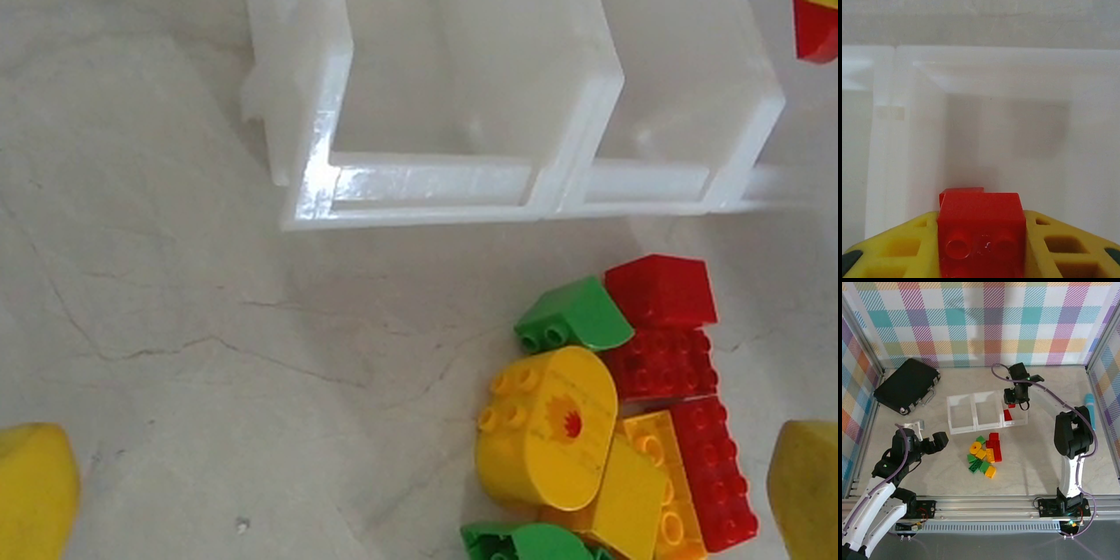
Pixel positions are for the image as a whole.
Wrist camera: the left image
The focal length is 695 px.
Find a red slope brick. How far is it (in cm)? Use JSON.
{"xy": [660, 290], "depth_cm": 31.9}
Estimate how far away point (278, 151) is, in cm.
26.0
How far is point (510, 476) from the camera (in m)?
0.255
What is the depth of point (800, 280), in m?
0.443
